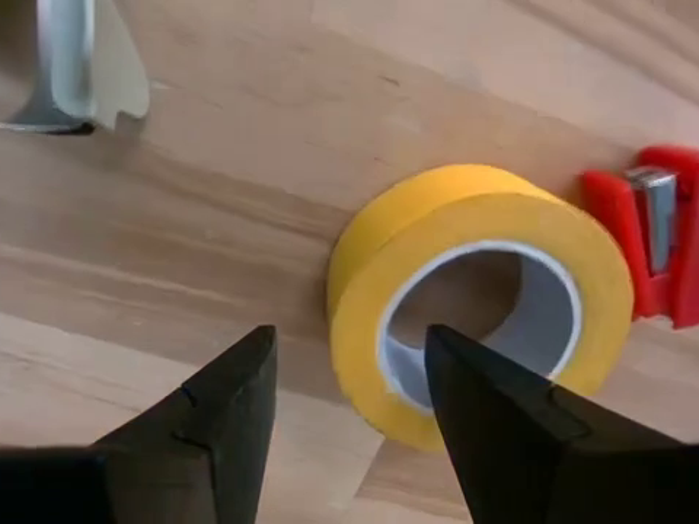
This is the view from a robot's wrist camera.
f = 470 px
Horizontally, the yellow tape roll near (465, 210) is offset from the gripper to the right.
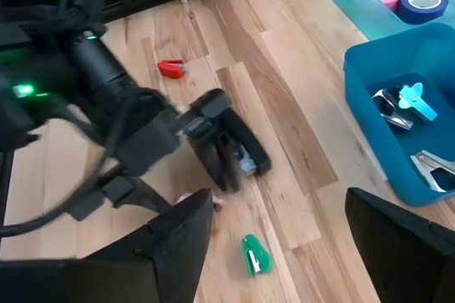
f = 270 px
Horizontally, the blue bin near (425, 55) is offset from the gripper to the right.
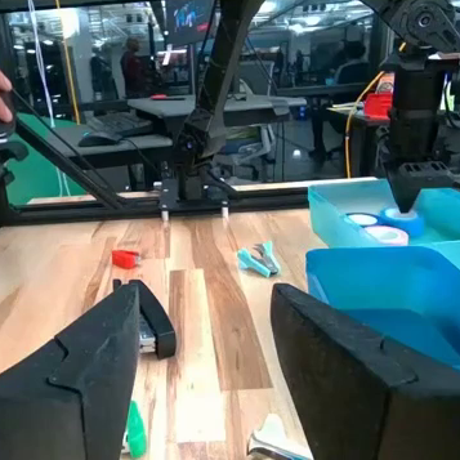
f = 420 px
Horizontally, the stapler near (159, 342) is offset from the gripper to the left.
